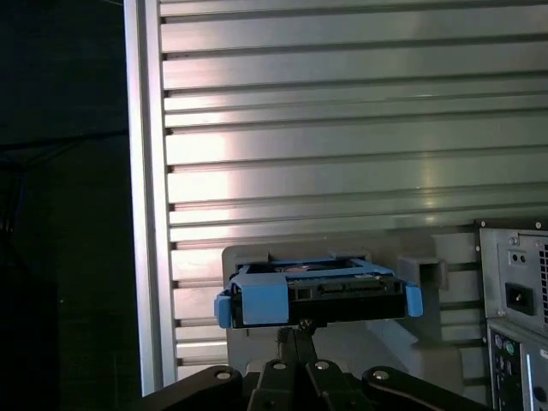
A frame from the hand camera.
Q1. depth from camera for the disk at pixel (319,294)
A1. Around 19.5 centimetres.

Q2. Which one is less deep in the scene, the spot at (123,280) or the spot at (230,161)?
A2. Closer: the spot at (230,161)

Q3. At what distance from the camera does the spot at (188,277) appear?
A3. 34.6 centimetres.

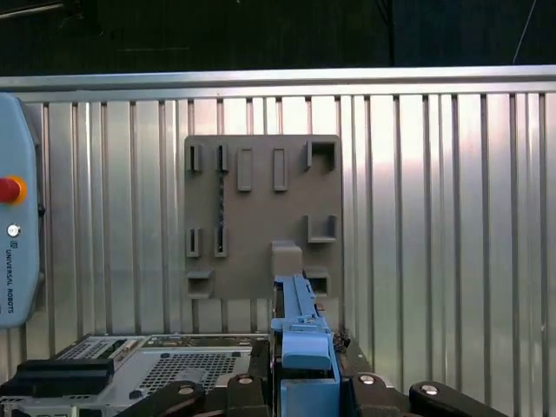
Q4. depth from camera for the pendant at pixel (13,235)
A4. Around 41.8 centimetres.

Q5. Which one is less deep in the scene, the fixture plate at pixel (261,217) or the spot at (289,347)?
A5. Closer: the spot at (289,347)

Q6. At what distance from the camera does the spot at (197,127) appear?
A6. 46.0 centimetres.

